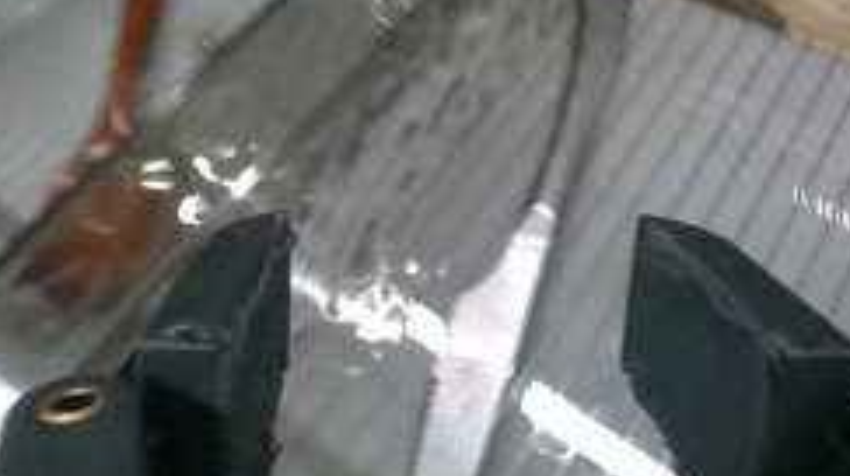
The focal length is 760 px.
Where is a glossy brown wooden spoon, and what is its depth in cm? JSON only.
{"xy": [103, 239], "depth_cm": 17.9}
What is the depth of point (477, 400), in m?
0.21
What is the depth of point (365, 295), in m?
0.23
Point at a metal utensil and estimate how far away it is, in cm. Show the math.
Position in the image: (491, 309)
Opposite edges: (464, 290), (530, 313)
Span in pixels = sqrt((530 - 464)^2 + (313 - 290)^2) = 70 px
True span: about 2.0 cm
Depth = focal length * true span / span in pixels = 760 * 2.0 / 70 = 21.7 cm
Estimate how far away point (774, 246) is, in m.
0.22
